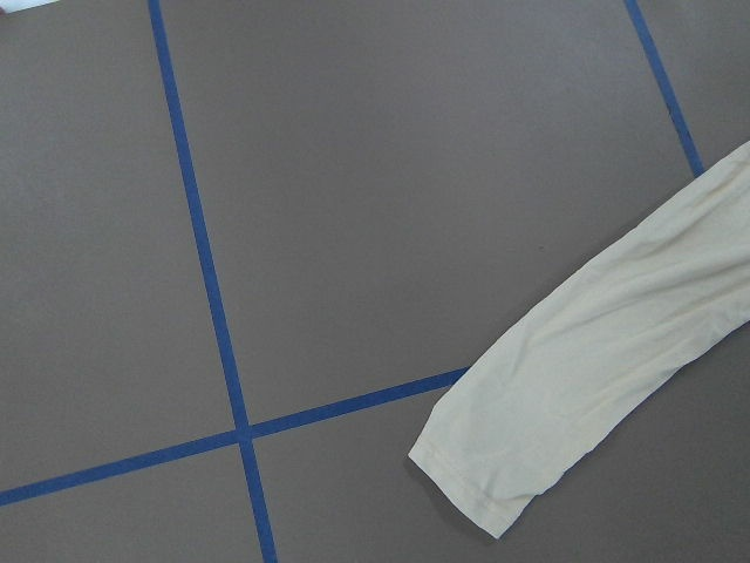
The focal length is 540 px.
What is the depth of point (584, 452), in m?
0.395
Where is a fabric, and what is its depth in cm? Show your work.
Pixel: (649, 304)
Opposite edges: (564, 282), (656, 389)
Apparent size = √((656 - 564)² + (389 - 282)²) = 141 px
Physical size ≈ 10.3 cm
Depth = focal length · physical size / apparent size = 540 · 10.3 / 141 = 39.4 cm
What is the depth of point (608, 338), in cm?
41.4
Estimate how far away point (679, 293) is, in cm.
42.1
